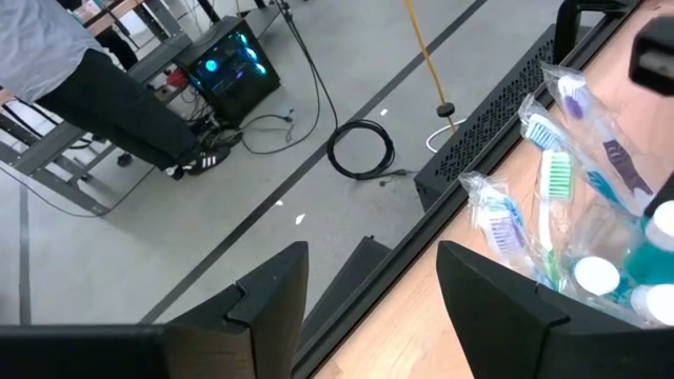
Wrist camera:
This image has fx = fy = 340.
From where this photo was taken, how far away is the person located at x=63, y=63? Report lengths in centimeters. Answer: 145.7 cm
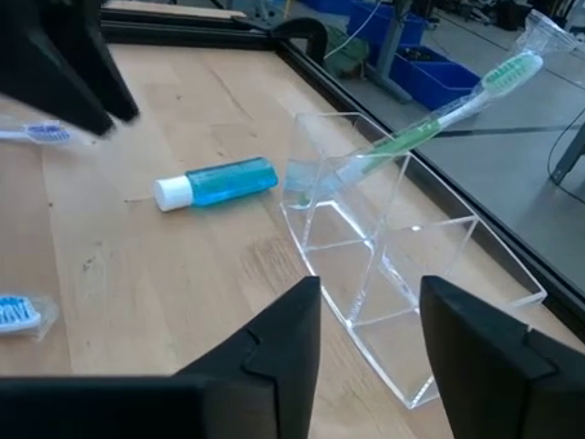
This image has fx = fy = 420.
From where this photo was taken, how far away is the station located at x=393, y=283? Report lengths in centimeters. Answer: 29.0 cm
